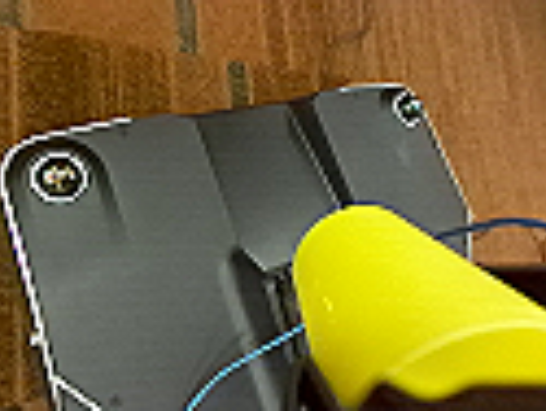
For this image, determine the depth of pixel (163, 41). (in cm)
That's 78.7 cm.
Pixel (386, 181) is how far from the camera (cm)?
Roughly 64.0 cm.
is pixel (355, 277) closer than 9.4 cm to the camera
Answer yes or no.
No
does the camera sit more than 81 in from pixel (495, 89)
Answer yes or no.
No
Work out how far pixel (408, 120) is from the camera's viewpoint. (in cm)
Roughly 69.3 cm from the viewpoint.
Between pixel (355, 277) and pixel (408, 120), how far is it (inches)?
Straight line: 24.6 in.
